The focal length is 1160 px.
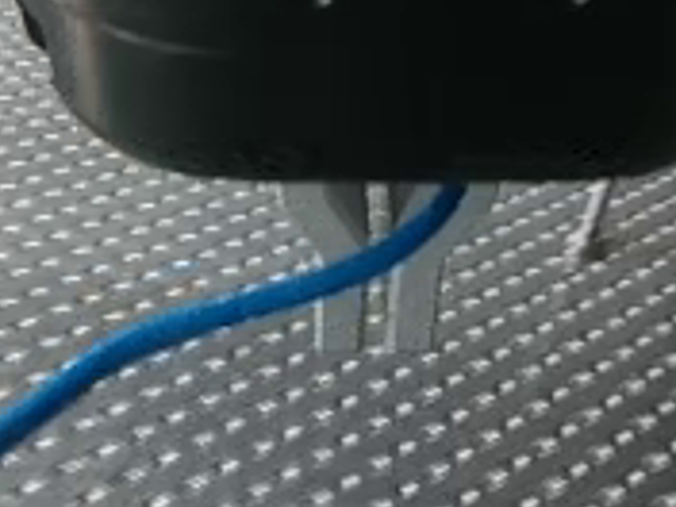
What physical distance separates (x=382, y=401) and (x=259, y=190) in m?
0.15

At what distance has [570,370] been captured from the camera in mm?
450

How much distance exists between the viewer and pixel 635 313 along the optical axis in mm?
493

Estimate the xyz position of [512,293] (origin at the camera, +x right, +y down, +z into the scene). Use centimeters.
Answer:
(7.2, 1.7, 48.7)

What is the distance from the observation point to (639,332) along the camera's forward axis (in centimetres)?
47.9

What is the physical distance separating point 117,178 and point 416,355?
16.5 cm

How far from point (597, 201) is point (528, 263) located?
0.04 meters

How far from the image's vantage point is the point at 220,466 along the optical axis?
378mm

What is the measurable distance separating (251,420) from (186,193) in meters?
0.15

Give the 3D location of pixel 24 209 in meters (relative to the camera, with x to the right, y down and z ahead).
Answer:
(-0.131, -0.019, 0.484)

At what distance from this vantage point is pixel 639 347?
471mm

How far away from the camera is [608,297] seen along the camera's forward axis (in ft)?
1.63

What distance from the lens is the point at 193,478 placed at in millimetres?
370

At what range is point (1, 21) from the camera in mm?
635

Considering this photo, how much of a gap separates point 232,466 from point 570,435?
0.404 ft

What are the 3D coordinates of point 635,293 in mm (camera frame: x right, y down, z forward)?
(127, 17, 503)

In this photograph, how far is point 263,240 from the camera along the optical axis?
493 millimetres
